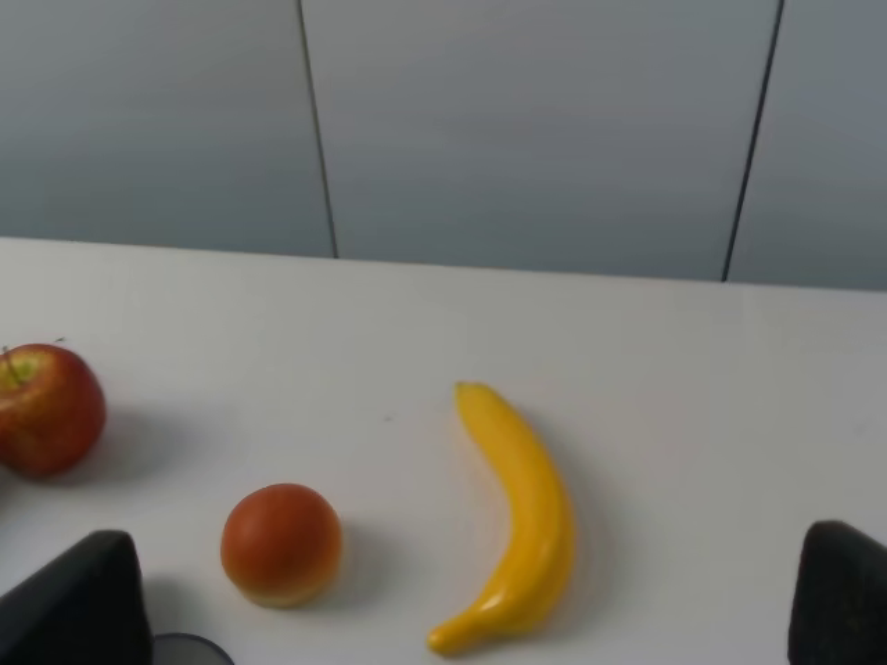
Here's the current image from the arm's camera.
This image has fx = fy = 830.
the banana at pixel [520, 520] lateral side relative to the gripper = right
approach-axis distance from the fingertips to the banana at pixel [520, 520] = 30 centimeters
